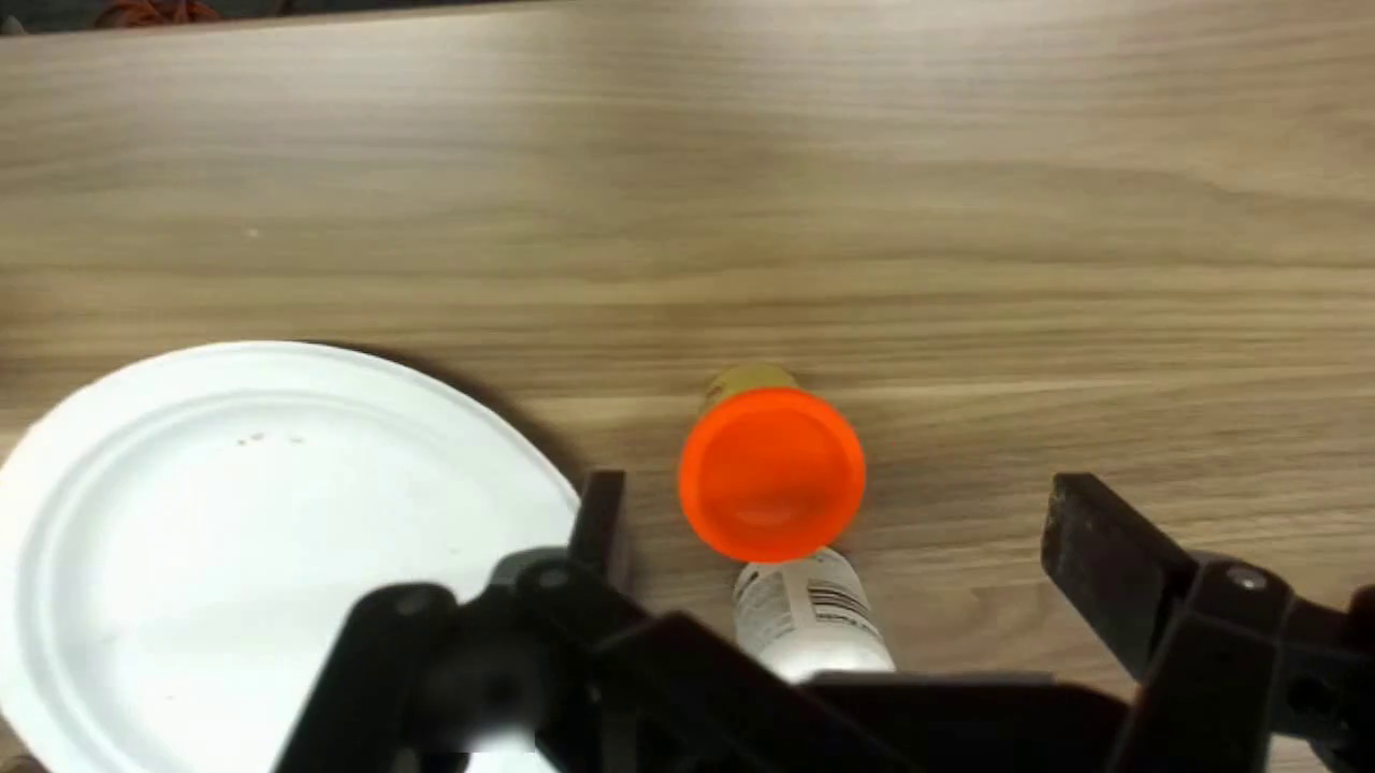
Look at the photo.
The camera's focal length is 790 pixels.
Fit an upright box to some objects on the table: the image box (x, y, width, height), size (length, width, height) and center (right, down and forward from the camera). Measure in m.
- orange-capped bottle: [679, 364, 187, 199], [0.050, 0.049, 0.056], [0.023, 0.017, 0.242] m

